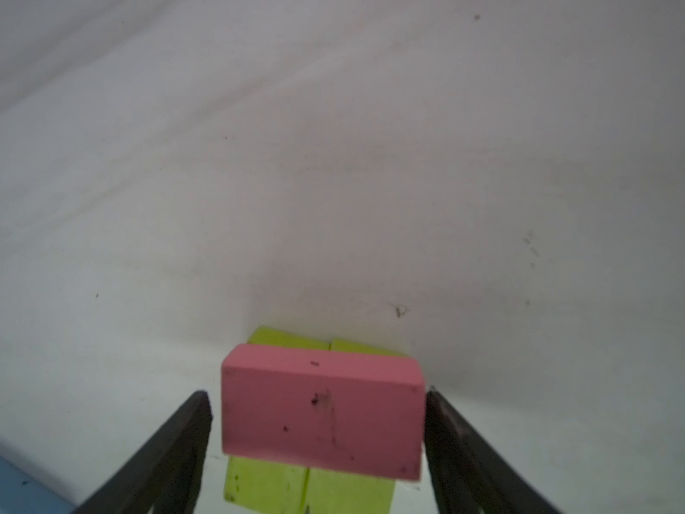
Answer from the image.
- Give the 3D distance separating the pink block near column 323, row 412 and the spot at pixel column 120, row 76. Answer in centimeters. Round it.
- 14 centimeters
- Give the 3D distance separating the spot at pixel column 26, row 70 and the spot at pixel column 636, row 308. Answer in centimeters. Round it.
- 25 centimeters
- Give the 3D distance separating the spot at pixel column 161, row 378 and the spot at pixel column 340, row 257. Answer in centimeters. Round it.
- 9 centimeters
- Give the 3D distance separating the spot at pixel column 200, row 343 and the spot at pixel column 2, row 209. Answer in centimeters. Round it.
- 11 centimeters
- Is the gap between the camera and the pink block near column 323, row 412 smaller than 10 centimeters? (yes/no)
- yes
